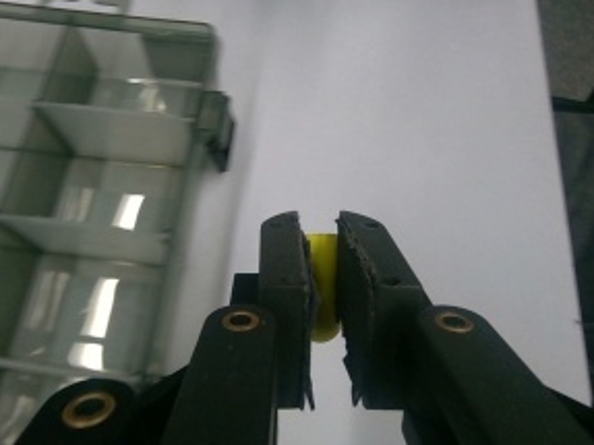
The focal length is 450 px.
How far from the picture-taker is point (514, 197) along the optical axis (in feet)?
0.737

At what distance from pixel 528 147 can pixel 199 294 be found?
18.1 centimetres

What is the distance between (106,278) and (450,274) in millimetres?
153

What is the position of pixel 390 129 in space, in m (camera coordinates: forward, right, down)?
(0.232, 0.047, -0.048)

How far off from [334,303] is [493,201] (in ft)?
0.512

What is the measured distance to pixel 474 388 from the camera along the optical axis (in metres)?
0.057

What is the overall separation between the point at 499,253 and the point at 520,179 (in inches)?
1.70

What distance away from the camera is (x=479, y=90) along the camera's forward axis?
246 mm

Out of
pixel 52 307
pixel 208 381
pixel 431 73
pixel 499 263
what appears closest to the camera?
pixel 208 381

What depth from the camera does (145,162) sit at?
211 mm

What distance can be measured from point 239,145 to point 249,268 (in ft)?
0.206

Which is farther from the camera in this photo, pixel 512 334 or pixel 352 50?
pixel 352 50

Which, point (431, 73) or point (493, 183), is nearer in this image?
point (493, 183)

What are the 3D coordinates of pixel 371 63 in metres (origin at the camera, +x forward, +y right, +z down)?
(0.246, 0.040, -0.087)

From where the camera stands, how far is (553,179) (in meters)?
0.231

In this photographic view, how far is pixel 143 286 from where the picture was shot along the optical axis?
0.191 meters

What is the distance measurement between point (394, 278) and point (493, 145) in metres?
0.184

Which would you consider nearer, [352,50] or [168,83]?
[168,83]

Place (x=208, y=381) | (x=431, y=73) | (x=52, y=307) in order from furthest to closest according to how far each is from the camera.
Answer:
(x=431, y=73), (x=52, y=307), (x=208, y=381)

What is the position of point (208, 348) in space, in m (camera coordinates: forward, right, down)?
(0.065, -0.013, 0.018)

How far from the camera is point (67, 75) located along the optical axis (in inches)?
7.65

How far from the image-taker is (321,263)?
0.320 feet

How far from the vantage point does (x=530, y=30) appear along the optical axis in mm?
264
